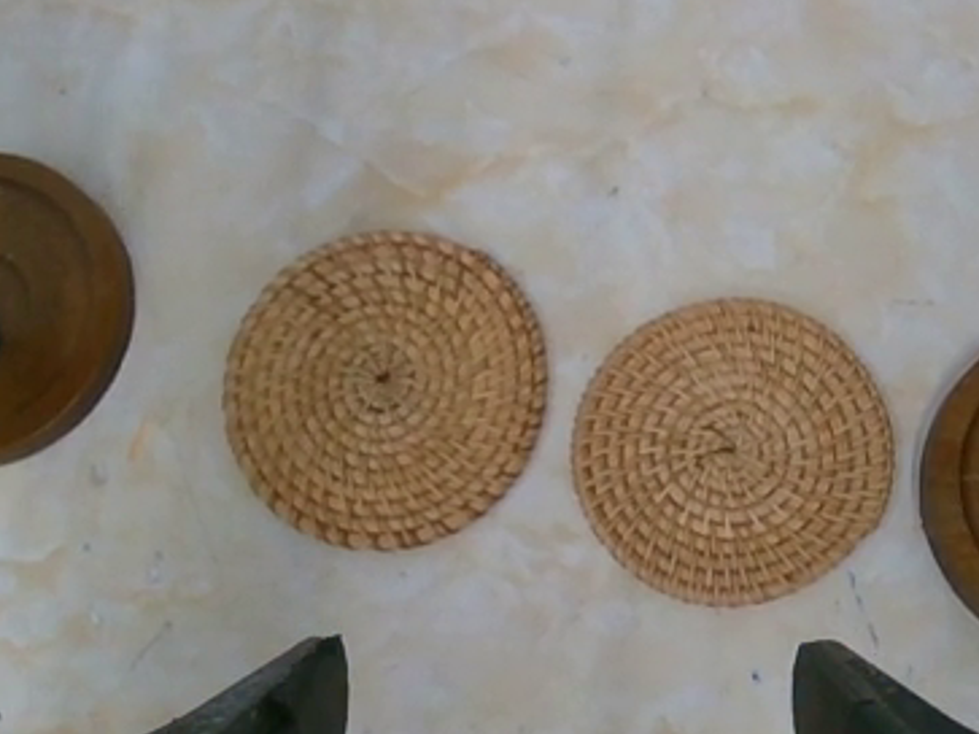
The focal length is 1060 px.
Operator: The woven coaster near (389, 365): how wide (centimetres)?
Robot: Approx. 10.7 centimetres.
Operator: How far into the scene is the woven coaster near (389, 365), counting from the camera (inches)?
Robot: Approx. 13.5 inches.
